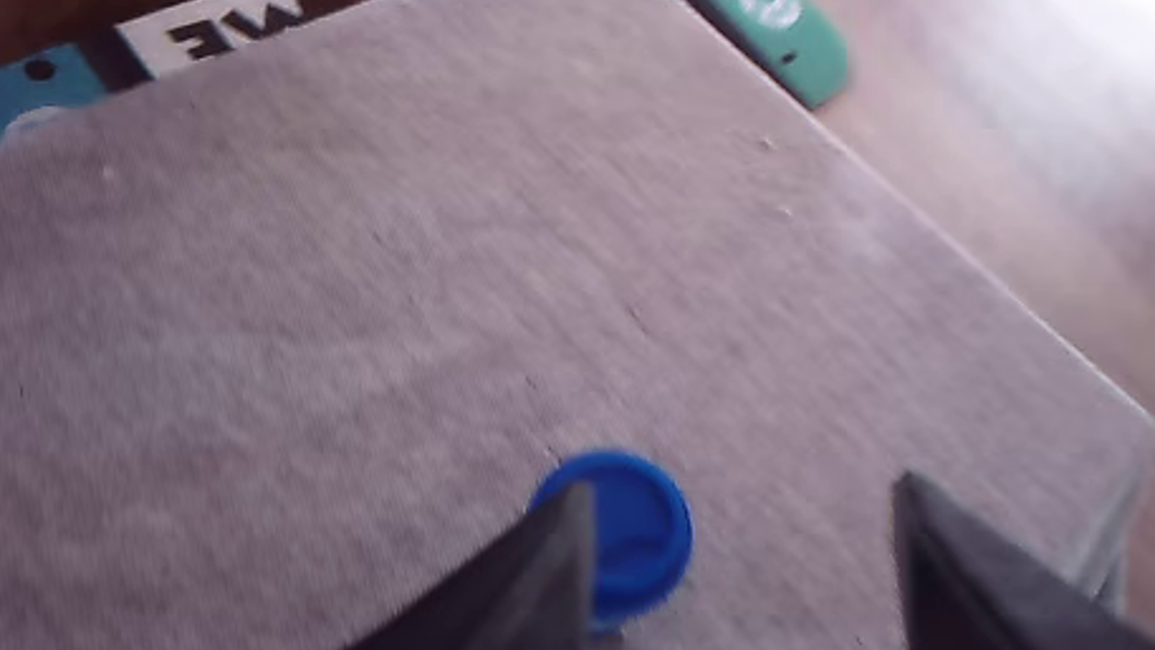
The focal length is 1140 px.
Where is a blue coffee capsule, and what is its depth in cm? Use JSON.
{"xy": [615, 529], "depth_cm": 25.4}
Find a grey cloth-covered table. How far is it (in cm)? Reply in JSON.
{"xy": [334, 327], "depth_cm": 30.6}
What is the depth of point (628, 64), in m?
0.406
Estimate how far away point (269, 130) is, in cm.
33.6
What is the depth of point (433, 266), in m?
0.328
